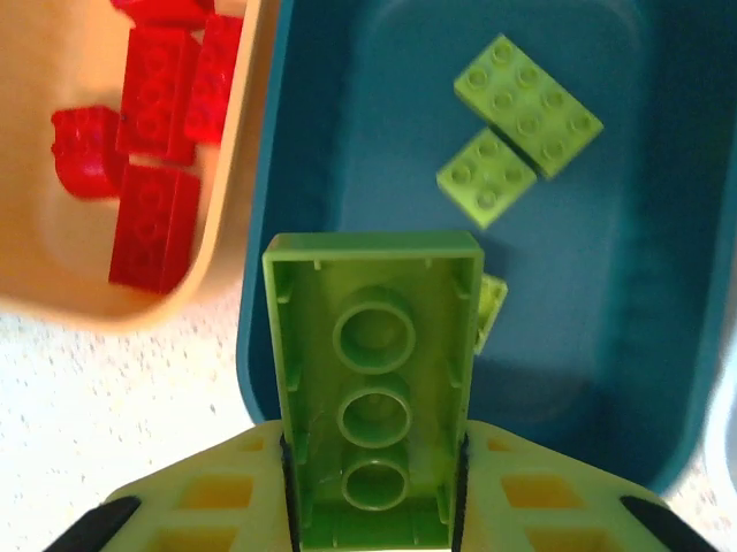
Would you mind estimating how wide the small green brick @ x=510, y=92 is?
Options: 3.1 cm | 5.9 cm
3.1 cm
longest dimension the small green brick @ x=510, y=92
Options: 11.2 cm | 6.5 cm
6.5 cm
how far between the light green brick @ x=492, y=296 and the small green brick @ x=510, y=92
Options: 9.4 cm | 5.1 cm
9.4 cm
